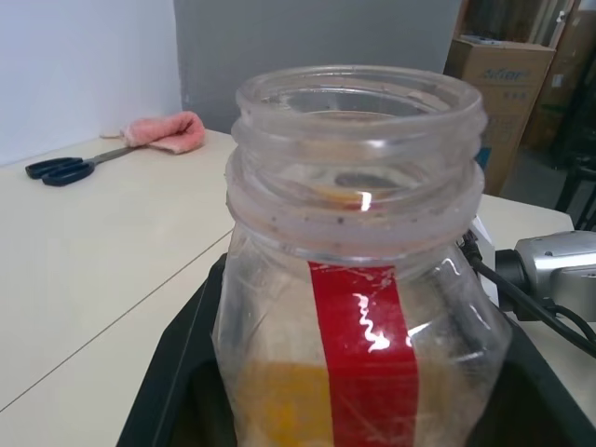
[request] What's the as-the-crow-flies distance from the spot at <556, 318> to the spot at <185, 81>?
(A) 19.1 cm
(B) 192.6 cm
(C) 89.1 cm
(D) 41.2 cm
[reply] (C)
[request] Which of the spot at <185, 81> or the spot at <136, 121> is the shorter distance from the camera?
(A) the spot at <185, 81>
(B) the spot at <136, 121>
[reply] (B)
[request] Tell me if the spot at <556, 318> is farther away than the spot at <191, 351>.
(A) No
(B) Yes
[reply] (B)
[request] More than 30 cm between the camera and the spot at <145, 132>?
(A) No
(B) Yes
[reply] (B)
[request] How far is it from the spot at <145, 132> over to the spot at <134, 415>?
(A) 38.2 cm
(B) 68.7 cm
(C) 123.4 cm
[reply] (B)
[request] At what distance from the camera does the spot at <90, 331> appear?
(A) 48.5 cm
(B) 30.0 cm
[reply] (B)
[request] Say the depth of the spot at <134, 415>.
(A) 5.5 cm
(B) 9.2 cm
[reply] (A)
